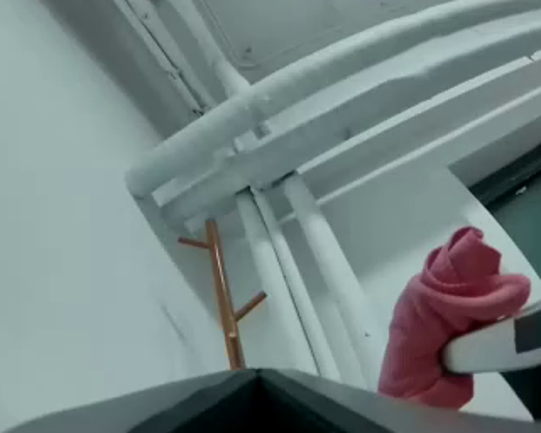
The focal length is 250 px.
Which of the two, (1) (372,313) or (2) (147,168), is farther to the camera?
(2) (147,168)

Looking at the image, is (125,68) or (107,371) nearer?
(107,371)

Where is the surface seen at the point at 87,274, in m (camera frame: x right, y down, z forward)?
(-0.336, 0.101, 0.392)

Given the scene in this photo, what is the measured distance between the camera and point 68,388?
25.4 cm

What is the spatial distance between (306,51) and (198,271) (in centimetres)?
128.9

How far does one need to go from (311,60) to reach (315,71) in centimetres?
3.9

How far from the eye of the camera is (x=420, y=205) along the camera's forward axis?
33.05 inches

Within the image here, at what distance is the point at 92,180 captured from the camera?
50.5 centimetres

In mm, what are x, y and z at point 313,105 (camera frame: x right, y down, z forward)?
(141, -361, 806)

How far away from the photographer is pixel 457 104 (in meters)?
0.841

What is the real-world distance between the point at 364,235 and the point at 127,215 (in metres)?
0.735

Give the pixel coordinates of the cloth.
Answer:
(450,325)

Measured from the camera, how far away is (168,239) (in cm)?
72.4

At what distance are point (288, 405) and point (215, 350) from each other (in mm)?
716

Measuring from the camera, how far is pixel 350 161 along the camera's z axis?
3.038 feet

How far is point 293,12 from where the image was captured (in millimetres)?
1154

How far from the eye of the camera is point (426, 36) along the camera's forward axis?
610mm

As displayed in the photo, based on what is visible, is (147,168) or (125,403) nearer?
(125,403)
